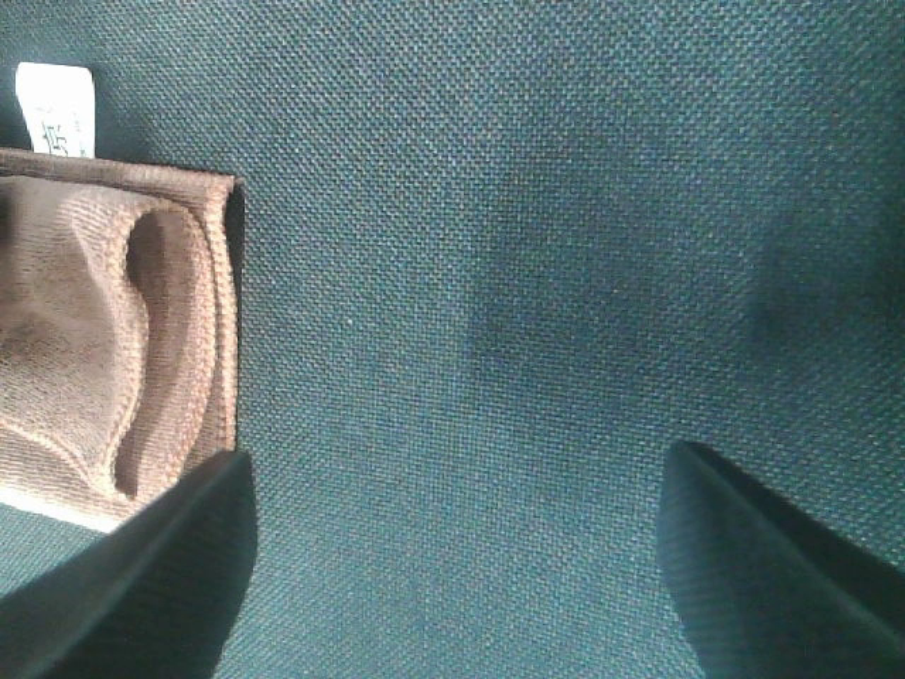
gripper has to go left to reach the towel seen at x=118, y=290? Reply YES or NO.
YES.
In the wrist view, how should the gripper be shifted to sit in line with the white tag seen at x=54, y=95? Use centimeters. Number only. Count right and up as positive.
-11.5, +5.8
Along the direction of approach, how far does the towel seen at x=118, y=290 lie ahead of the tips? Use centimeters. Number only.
6.9
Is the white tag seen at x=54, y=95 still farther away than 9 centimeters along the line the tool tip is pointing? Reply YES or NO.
YES.
